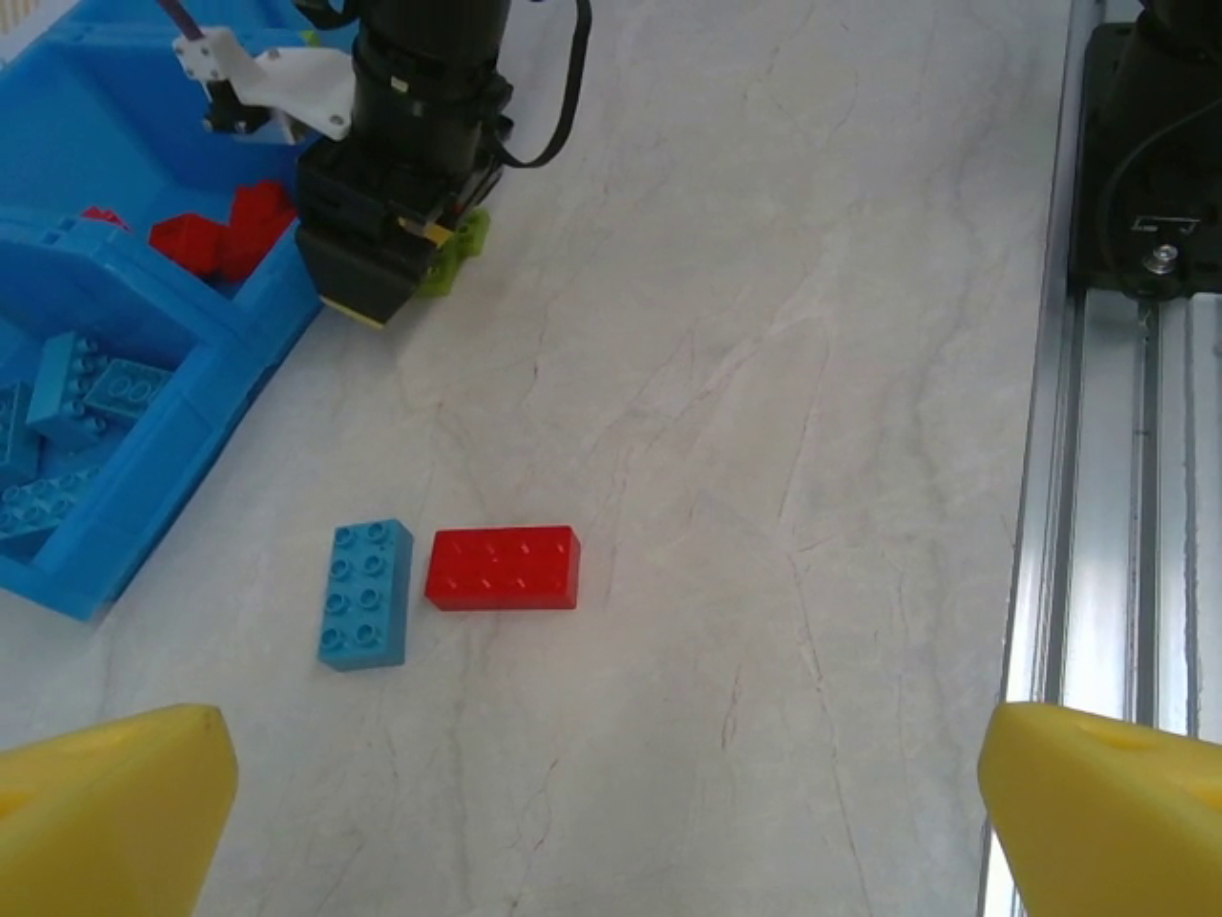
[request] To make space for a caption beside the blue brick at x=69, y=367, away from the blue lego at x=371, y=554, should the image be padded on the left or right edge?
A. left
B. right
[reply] A
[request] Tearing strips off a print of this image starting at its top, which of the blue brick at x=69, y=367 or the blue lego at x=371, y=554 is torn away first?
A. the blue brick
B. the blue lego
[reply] A
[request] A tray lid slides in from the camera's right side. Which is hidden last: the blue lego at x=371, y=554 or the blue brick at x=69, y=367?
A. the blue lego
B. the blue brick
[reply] B
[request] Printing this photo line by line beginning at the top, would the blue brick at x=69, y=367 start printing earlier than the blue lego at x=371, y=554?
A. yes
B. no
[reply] A
